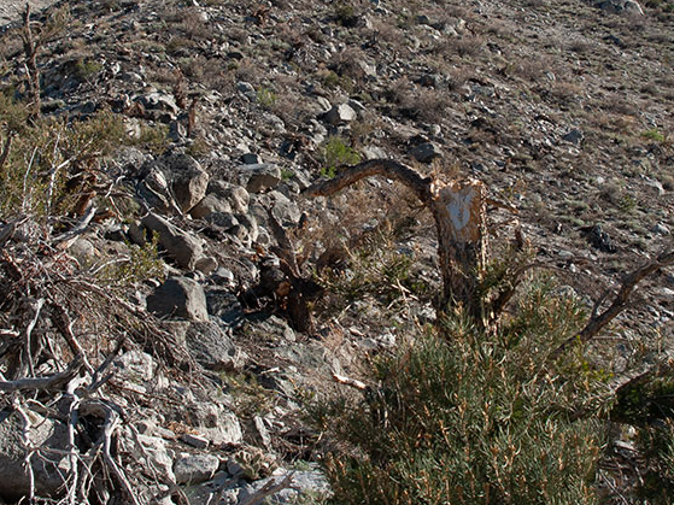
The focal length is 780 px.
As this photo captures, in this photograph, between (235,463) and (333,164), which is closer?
(235,463)

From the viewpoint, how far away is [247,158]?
10676 mm

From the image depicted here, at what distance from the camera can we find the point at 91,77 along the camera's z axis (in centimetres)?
1234

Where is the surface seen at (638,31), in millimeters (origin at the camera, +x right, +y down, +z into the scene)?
(9393, -6883, 23485)

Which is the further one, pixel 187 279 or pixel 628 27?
pixel 628 27

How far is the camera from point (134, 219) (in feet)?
27.1

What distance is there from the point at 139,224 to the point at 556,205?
6.92 metres

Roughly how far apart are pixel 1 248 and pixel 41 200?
1.18 metres

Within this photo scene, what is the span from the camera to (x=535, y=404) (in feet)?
13.9

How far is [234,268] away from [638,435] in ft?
15.8

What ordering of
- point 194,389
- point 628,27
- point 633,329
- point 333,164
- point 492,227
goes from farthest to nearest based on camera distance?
1. point 628,27
2. point 333,164
3. point 633,329
4. point 492,227
5. point 194,389

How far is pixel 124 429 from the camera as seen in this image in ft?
15.5

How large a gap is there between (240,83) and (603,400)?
30.9ft

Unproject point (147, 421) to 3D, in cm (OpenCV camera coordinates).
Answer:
(-128, 113, 547)

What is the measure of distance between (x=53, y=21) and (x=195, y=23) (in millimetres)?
4381

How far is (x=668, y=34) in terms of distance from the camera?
23.8 metres

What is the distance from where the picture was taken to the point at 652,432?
4654 mm

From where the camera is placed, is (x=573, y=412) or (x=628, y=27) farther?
(x=628, y=27)

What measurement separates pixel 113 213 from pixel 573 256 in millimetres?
6244

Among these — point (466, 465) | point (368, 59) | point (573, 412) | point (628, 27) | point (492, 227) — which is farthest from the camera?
point (628, 27)

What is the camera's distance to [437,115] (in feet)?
45.9

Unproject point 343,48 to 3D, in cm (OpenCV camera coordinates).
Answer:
(13, -418, 1566)

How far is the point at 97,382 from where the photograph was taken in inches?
180
